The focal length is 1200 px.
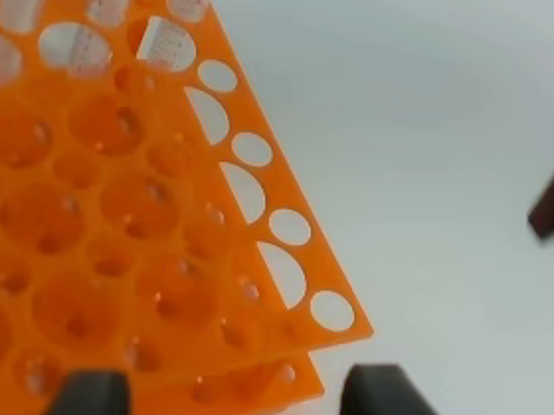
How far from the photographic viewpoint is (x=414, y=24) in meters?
0.619

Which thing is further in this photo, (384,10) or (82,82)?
(384,10)

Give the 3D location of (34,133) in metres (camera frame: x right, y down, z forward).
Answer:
(-0.087, -0.027, 0.427)

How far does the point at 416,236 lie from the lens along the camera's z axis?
1.745ft

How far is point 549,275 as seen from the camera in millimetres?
547

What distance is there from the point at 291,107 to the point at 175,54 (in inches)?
3.49

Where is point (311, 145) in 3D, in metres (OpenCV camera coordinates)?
(0.016, -0.028, 0.541)

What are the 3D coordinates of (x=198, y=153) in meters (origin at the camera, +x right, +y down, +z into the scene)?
(-0.030, -0.021, 0.457)

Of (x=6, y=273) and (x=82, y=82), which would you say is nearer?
(x=6, y=273)

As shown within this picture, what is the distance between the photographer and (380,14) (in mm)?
614

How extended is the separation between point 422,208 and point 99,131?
0.535ft

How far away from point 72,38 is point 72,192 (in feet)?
0.308

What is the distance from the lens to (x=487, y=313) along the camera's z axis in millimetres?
521

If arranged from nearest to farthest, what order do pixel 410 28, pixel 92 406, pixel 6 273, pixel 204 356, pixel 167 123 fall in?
pixel 92 406
pixel 6 273
pixel 204 356
pixel 167 123
pixel 410 28

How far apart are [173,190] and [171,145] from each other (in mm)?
26

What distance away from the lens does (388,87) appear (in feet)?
1.913

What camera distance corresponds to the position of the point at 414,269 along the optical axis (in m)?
0.521

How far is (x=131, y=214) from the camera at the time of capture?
1.411 ft

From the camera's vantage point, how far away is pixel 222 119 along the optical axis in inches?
19.09

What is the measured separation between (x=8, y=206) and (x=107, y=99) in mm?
83

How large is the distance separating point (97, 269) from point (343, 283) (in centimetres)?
8.7

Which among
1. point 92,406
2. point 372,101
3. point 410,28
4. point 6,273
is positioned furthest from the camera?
point 410,28

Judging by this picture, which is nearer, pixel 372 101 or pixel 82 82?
pixel 82 82
